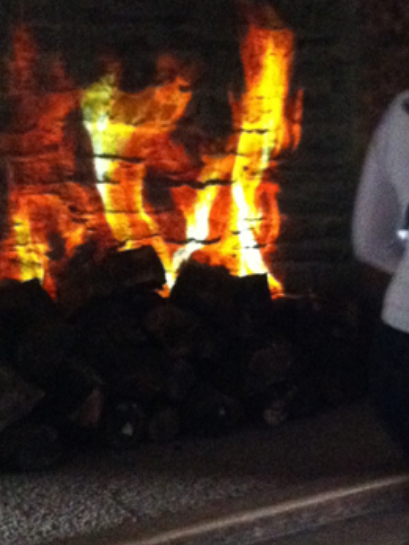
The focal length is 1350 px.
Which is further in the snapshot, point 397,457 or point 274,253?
point 274,253

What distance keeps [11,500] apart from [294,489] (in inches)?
33.4

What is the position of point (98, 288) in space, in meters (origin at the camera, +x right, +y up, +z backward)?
(-0.38, -0.06, -4.85)

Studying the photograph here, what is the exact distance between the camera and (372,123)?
5.07m

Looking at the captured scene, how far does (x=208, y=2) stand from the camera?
200 inches

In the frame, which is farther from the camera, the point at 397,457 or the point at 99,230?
the point at 99,230

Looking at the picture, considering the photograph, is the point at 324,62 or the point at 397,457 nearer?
the point at 397,457

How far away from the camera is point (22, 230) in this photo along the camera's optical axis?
4968mm

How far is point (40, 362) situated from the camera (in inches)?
171

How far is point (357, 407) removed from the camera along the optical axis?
4835mm

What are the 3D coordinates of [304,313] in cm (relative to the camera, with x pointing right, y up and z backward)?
(37, -15, -494)

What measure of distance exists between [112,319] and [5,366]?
0.49 m

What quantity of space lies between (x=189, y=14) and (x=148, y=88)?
32 cm

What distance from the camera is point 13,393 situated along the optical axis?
4239 mm

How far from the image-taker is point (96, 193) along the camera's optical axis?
5.10m

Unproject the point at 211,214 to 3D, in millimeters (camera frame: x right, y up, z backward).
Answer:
(28, 227, -5276)

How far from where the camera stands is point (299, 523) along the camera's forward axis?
4.04 metres

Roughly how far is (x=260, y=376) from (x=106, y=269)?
69 centimetres

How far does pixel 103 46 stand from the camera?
4.96 metres

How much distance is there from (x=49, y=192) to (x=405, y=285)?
8.40ft

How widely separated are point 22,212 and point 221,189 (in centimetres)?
80
